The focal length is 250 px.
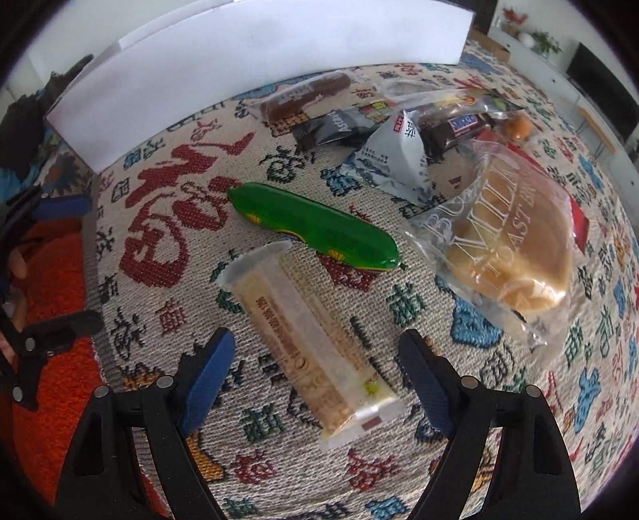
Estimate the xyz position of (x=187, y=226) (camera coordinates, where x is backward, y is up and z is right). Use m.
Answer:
(-0.142, 0.025, -0.083)

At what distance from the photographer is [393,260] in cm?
11.2

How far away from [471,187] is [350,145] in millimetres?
96

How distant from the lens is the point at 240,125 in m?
0.173

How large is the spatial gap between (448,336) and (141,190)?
0.236 m

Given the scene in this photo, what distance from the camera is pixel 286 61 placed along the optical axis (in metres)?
0.174

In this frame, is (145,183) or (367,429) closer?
(367,429)

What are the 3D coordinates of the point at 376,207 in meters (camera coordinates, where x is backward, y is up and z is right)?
(-0.142, 0.035, 0.036)

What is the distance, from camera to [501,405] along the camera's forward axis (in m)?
0.053

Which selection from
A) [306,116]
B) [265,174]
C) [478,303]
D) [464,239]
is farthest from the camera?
[306,116]

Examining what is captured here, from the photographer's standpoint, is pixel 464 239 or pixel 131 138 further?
pixel 131 138

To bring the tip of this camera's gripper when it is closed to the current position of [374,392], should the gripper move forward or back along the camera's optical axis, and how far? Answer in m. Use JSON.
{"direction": "back", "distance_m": 0.032}

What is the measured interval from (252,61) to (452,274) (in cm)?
23.2

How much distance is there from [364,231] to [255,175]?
0.280 feet

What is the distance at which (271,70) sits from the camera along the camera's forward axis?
17.9 centimetres

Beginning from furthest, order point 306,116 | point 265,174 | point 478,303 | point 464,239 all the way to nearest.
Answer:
point 306,116 > point 265,174 > point 478,303 > point 464,239

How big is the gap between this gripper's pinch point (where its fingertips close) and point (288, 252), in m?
0.046

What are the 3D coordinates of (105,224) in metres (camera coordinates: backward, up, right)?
(-0.147, 0.033, -0.175)

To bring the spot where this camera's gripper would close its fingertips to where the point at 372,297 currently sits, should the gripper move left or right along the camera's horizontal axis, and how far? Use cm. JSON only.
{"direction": "right", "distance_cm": 2.8}

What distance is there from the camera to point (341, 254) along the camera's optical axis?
0.118 m

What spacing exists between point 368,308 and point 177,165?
0.174m

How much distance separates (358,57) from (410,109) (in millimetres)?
120

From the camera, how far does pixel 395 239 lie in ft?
0.442

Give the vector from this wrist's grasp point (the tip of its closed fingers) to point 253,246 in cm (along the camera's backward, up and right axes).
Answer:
(-0.6, 4.7, -3.6)

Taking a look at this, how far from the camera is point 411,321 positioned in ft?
0.390

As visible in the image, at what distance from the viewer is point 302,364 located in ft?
0.325

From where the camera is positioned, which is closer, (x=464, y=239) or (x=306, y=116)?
(x=464, y=239)
